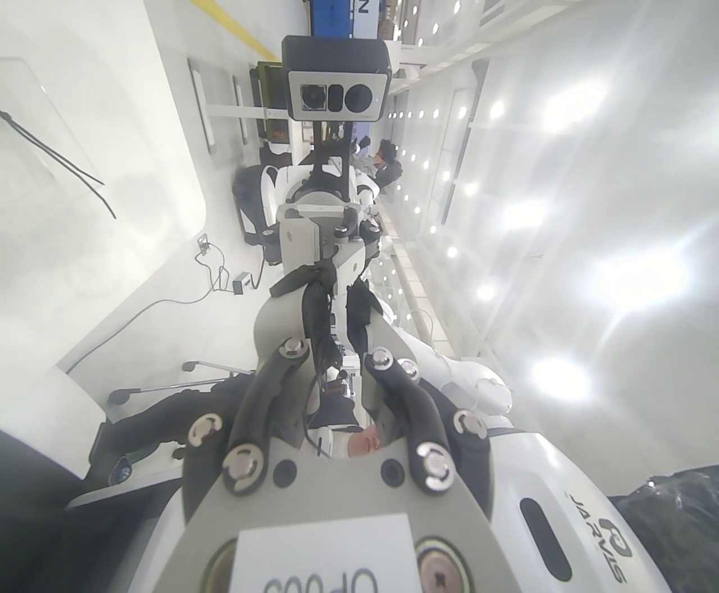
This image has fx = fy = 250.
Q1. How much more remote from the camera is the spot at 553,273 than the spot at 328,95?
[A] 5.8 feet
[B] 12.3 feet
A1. B

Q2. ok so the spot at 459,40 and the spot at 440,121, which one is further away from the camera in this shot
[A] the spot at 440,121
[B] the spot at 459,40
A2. A

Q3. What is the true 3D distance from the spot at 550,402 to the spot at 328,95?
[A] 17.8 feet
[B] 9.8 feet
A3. A

